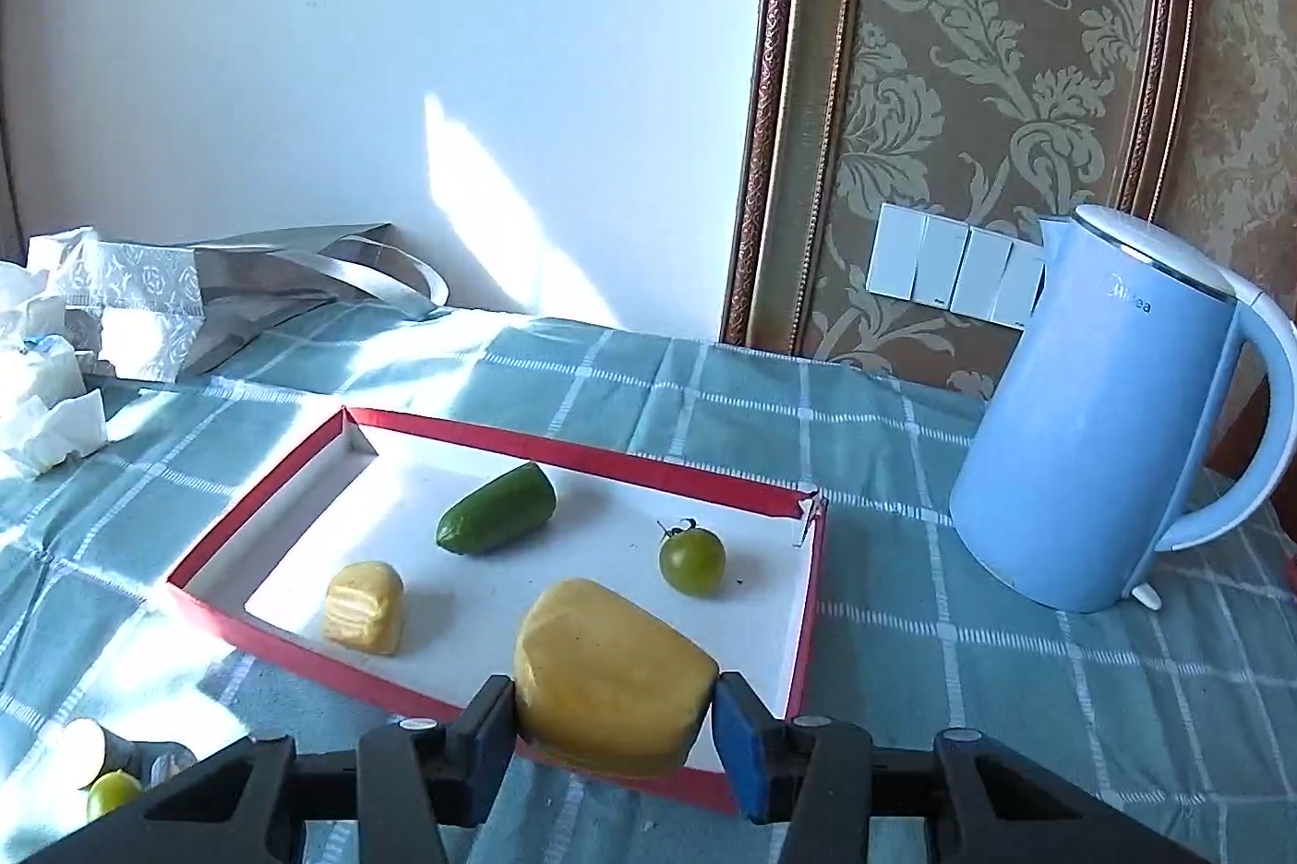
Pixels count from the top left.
Judging by depth from the camera, is the smooth yellow fruit chunk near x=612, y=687 farther or closer than the small cucumber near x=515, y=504?
Closer
Which vertical direction in the image is the small cucumber from the smooth yellow fruit chunk? Answer up or down.
Up
Does the small cucumber measure narrower than 2 cm? (Y/N)
N
Is the green tomato near x=694, y=558 more than 2 cm in width? (Y/N)
Y
Which 3D move takes the smooth yellow fruit chunk near x=612, y=687 to the green tomato near x=694, y=558, stated as camera left/right, up/down and forward/back distances? Roughly is fine.
Right by 4 cm, up by 2 cm and forward by 22 cm
